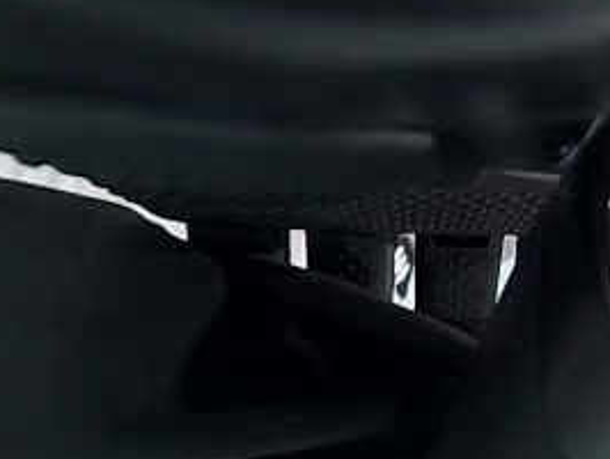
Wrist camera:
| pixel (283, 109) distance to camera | 2.3 in |
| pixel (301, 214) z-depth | 3.6 in |
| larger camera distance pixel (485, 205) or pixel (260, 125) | pixel (485, 205) |
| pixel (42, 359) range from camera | 3.6 in |
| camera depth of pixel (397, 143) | 2.5 in |
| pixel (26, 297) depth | 3.7 in |
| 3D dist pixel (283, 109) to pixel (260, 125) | 0.1 in |
